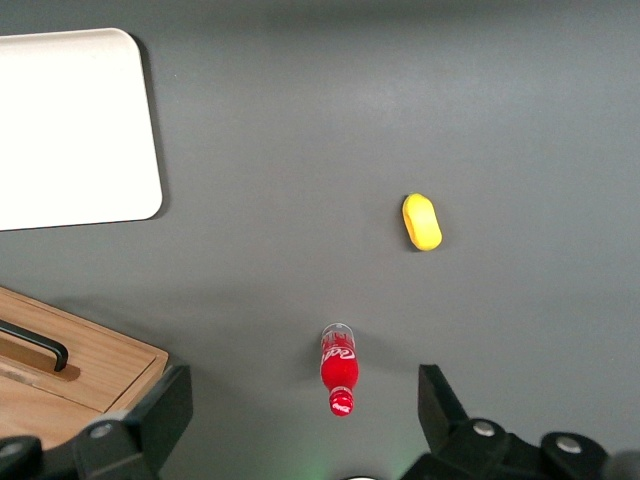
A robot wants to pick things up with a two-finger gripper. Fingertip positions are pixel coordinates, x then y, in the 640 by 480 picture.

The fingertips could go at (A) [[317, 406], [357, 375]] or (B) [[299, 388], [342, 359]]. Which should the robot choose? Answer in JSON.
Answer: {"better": "A", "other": "misses"}

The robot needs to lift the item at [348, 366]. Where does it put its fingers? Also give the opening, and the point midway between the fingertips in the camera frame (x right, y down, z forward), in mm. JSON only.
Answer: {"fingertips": [[320, 399], [361, 391]], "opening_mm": 52, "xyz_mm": [21, 193, 479]}

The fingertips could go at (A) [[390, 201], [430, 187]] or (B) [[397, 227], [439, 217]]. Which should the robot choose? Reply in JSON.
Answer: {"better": "B", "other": "slips"}

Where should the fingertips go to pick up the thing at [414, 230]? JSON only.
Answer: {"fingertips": [[398, 227], [438, 214]]}

